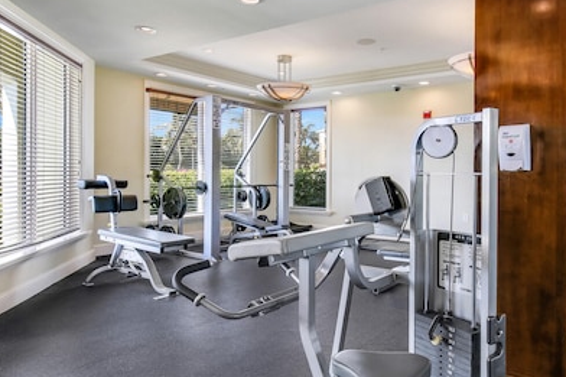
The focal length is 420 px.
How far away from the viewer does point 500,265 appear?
1.97 meters

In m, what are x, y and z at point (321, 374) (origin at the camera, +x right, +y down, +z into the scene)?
(0.14, 0.61, 1.41)

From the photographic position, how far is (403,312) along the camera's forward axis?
134 inches

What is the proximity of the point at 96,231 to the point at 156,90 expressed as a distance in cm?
212

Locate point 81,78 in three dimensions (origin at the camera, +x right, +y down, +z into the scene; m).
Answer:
(-2.28, -1.28, 5.20)

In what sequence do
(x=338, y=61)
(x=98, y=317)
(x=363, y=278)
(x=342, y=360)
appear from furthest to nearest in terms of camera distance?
(x=338, y=61) → (x=98, y=317) → (x=363, y=278) → (x=342, y=360)

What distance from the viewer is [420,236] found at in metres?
1.85

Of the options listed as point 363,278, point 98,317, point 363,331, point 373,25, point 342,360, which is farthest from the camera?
point 373,25

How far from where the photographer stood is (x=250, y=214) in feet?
22.0

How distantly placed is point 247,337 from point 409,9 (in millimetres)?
3152

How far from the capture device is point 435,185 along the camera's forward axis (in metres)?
5.53

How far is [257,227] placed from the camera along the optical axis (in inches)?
216

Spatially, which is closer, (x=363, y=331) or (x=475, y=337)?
(x=475, y=337)

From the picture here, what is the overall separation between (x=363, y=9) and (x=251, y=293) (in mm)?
2893

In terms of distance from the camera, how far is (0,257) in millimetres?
3818

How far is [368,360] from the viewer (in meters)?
1.26

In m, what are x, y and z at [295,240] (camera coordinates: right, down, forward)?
(0.05, 0.16, 1.29)

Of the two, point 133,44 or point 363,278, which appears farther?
point 133,44

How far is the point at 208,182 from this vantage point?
2.83 meters

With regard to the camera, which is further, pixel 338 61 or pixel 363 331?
pixel 338 61

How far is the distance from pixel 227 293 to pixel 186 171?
9.80 feet

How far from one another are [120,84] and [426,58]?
4116mm

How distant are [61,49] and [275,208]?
4494 mm
